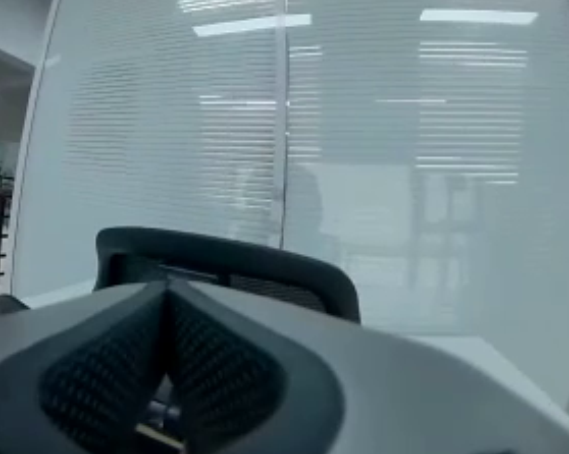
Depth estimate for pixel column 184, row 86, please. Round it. It's about 92 cm away.
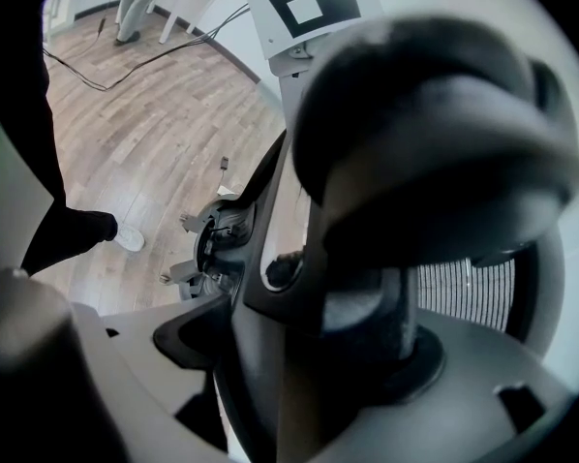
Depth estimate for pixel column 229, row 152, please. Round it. It's about 106 cm away.
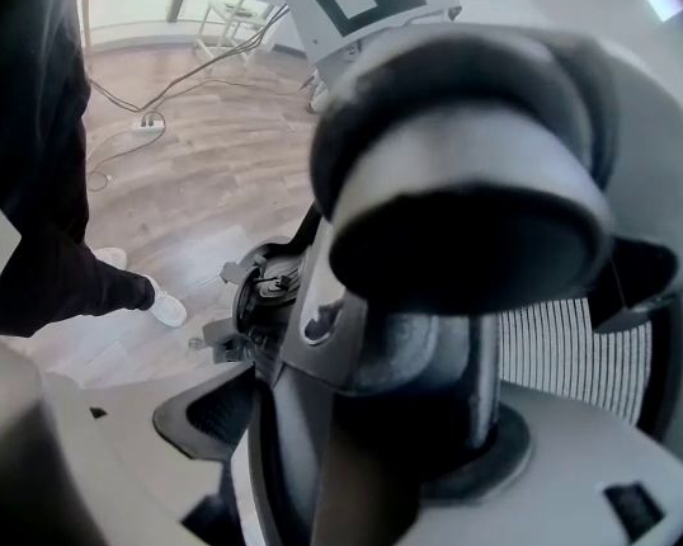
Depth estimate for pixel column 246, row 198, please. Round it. It's about 100 cm away.
